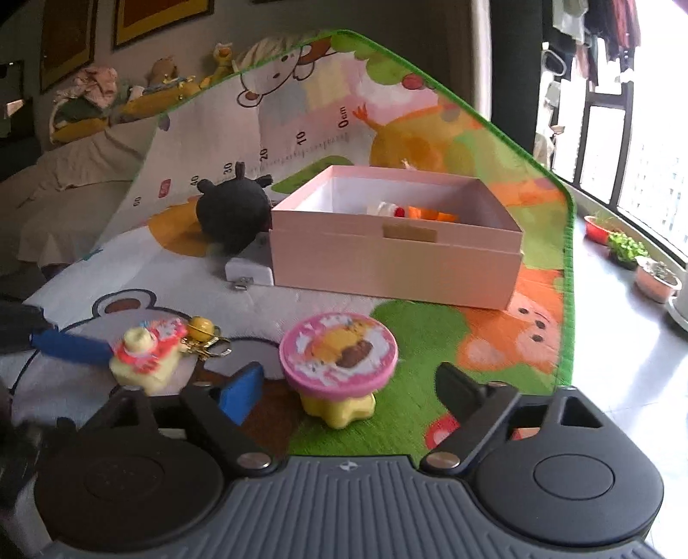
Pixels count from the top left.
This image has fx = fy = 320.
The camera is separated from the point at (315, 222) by 23.5 centimetres.
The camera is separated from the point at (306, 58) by 57.5 centimetres.
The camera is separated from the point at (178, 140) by 70.3 centimetres.
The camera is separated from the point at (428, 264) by 23.2 centimetres.
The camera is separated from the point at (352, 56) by 53.4 centimetres.
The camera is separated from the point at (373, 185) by 39.3 centimetres.
